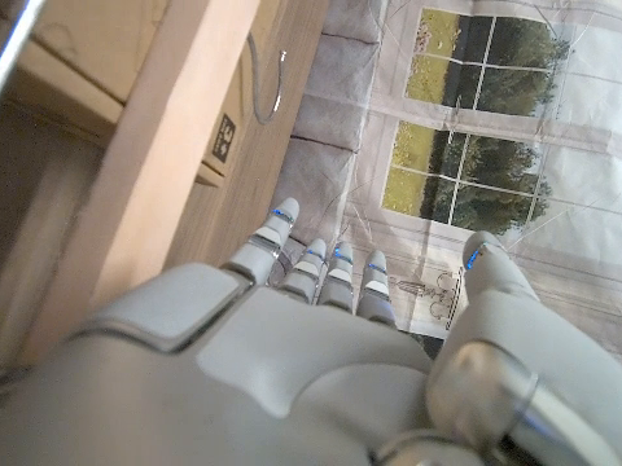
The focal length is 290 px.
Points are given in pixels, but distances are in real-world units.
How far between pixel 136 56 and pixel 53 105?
0.03 metres

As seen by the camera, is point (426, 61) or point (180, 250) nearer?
point (180, 250)

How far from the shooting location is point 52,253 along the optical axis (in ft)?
0.55

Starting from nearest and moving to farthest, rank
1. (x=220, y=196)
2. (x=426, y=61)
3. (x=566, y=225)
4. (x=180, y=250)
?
(x=180, y=250)
(x=220, y=196)
(x=566, y=225)
(x=426, y=61)

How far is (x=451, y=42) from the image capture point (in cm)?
49.1

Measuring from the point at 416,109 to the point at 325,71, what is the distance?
0.18m

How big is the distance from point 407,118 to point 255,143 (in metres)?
0.29

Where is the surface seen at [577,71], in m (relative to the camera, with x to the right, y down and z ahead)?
(0.440, -0.247, 0.423)

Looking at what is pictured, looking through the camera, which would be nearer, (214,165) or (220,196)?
(214,165)

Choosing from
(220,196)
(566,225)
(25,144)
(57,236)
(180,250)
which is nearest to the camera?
(25,144)

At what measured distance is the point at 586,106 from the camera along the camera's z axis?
41.6 cm

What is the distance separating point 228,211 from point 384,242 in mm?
268

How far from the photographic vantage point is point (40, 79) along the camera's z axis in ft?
0.25

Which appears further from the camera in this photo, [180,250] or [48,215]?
[180,250]

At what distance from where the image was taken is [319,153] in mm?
526

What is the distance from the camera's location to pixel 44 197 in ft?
0.51

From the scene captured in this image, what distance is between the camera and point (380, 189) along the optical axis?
505 mm

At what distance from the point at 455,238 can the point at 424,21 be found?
0.36m

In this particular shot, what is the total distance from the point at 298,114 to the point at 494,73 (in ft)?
1.15

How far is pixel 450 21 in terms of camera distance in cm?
49.2

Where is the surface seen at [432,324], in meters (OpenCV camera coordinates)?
(0.221, 0.153, 0.489)

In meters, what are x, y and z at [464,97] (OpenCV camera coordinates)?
(0.275, -0.223, 0.485)

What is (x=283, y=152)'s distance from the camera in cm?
50.2
